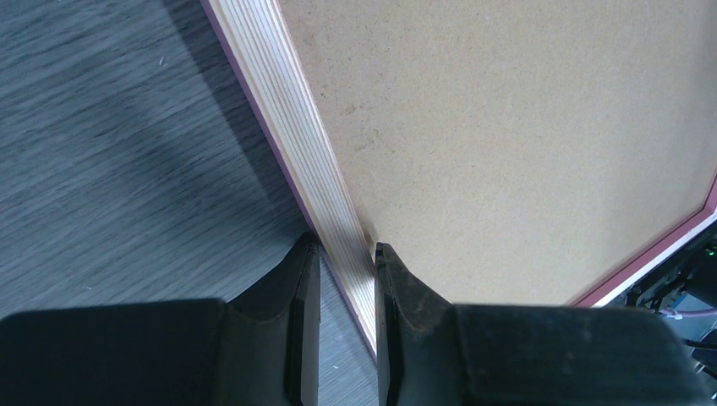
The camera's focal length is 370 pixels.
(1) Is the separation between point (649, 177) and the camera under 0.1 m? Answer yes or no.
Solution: No
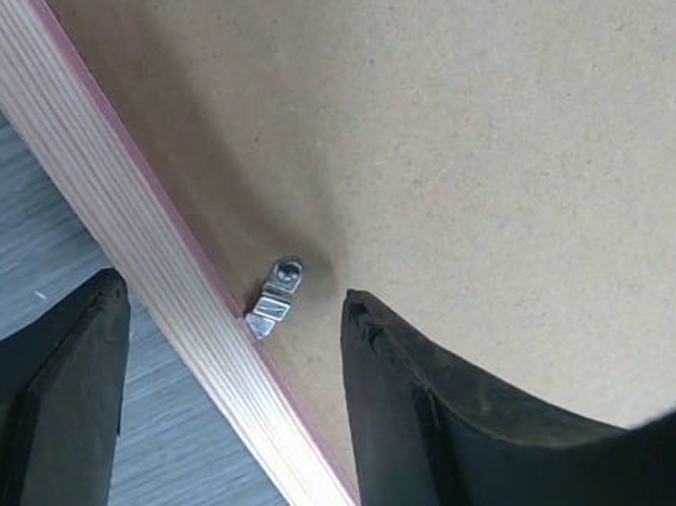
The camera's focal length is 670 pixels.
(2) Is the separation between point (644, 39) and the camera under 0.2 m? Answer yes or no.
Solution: Yes
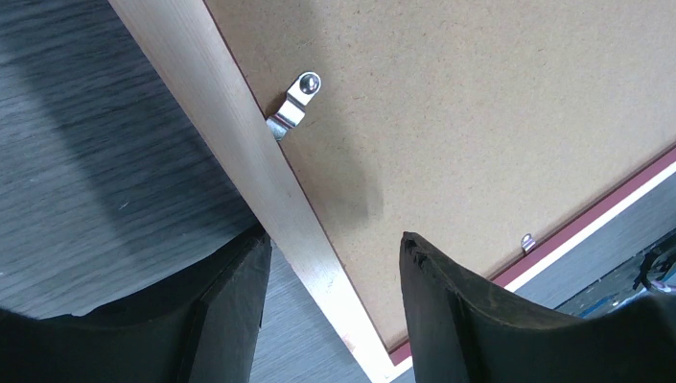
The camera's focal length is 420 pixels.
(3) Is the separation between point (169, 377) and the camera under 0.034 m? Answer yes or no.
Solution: No
